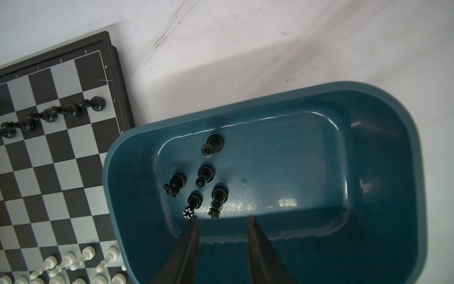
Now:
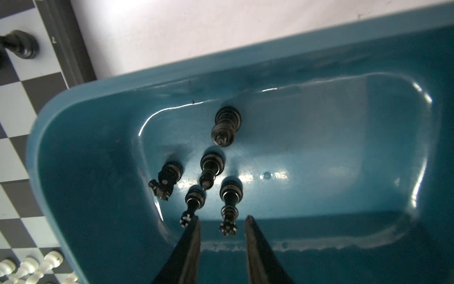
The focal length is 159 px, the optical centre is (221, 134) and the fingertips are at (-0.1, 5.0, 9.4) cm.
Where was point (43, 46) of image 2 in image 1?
[108, 103]
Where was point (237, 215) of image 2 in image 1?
[220, 205]
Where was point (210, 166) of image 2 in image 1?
[204, 173]
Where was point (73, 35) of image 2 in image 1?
[125, 97]
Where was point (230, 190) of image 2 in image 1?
[219, 191]
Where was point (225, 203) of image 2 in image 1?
[214, 199]
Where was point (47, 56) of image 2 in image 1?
[109, 109]
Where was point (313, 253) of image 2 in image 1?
[282, 242]
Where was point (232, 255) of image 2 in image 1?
[224, 246]
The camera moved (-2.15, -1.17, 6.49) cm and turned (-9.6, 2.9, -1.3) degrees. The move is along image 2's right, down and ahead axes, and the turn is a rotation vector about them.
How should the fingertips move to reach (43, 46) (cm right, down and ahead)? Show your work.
Same point in image 1: (108, 103)
Lens distortion: small
With the camera's turn undone = (108, 103) rotated by (9.6, -2.9, 1.3) degrees = (90, 69)
Parallax in x = 90 - 43 = 47 px
Pixels from centre = 90 - 221 = -131 px
Depth = (focal length · move right - pixels from centre · move ahead) / parallax = (159 · (-2.15) - (-131) · 6.49) / 47 = (-341.85 - (-850.19)) / 47 = 508.34 / 47 = 10.8 cm
Right of the camera ≈ -12.1 cm
Down from the camera ≈ -5.6 cm
Offset = (right, down, depth) - fingertips = (-12.1, -5.6, 10.8) - (-0.1, 5.0, 9.4) = (-12.0, -10.6, 1.4) cm
Would the fingertips close on that exact spot? no
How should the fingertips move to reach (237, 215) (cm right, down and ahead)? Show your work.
Same point in image 1: (220, 205)
Lens distortion: small
With the camera's turn undone = (220, 205) rotated by (9.6, -2.9, 1.3) degrees = (211, 175)
Parallax in y = 175 - 215 = -40 px
Pixels from centre = 175 - 134 = 41 px
Depth = (focal length · move down - pixels from centre · move ahead) / parallax = (159 · (-1.17) - 41 · 6.49) / (-40) = (-186.03 - 266.09) / (-40) = -452.12 / (-40) = 11.3 cm
Right of the camera ≈ 1.1 cm
Down from the camera ≈ 5.4 cm
Offset = (right, down, depth) - fingertips = (1.1, 5.4, 11.3) - (-0.1, 5.0, 9.4) = (1.2, 0.4, 1.9) cm
Would the fingertips close on that exact spot? maybe
